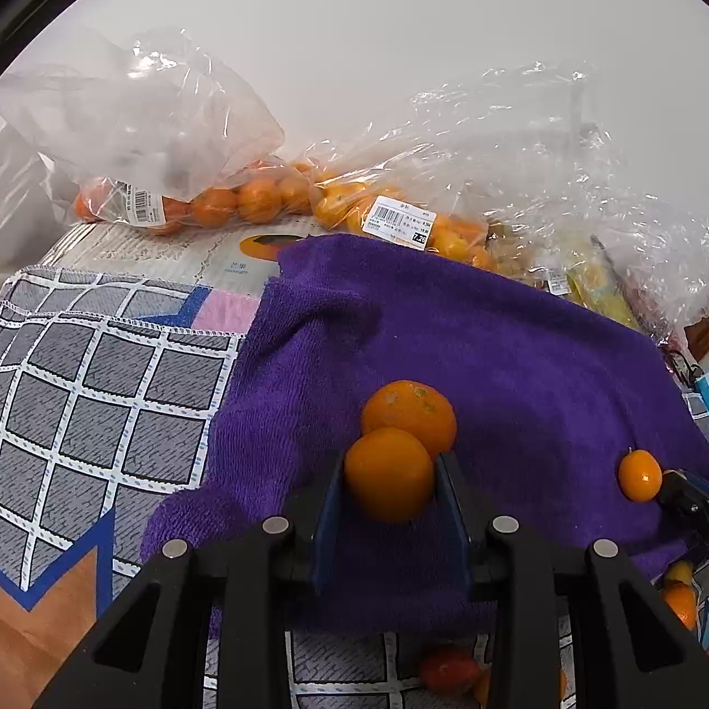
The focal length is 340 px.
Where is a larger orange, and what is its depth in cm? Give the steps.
Location: (411, 414)
Edge pixels: (367, 401), (456, 430)
Span in pixels = sqrt((456 - 367)^2 + (430 - 401)^2) = 94 px
Actual span: about 4.1 cm
Distance from the camera = focal length * actual span / span in pixels = 340 * 4.1 / 94 = 14.8 cm
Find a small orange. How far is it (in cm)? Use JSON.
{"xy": [389, 475], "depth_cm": 10.3}
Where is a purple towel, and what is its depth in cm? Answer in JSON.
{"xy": [505, 367], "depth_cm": 22.3}
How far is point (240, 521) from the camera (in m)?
0.09
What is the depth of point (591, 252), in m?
0.29
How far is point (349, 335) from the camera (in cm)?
17.6
